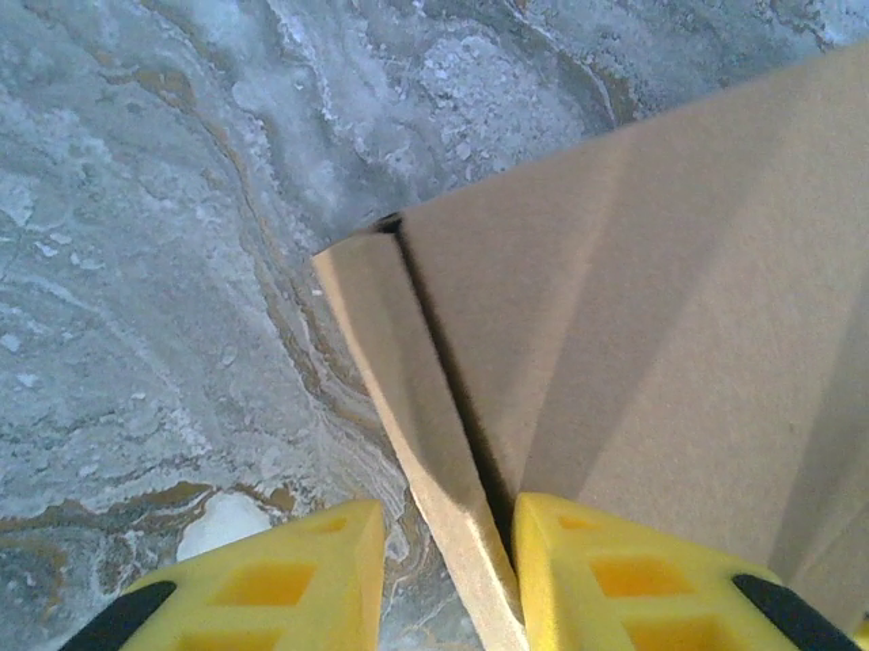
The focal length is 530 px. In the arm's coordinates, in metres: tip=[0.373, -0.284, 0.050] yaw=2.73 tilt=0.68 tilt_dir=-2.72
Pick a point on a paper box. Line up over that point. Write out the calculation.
Paper box: pixel (652, 312)
Where the gripper would land: (448, 526)
Gap right in the image: about 0.041 m
Gap up in the image: about 0.038 m
Image right, in the arm's axes = (cos(yaw), sin(yaw)) = (cos(2.73), sin(2.73)) = (-0.916, 0.400)
Image up, in the arm's axes = (-sin(yaw), cos(yaw)) = (-0.400, -0.916)
Move = gap right * image right + gap up * image up = 0.041 * (-0.916, 0.400) + 0.038 * (-0.400, -0.916) = (-0.053, -0.018) m
New position = tip + move = (0.373, -0.284) + (-0.053, -0.018) = (0.320, -0.302) m
Length of the move = sqrt((-0.053)^2 + (-0.018)^2) = 0.056 m
Lined up to begin with (within 0.02 m)? 0.056 >= 0.02, so no
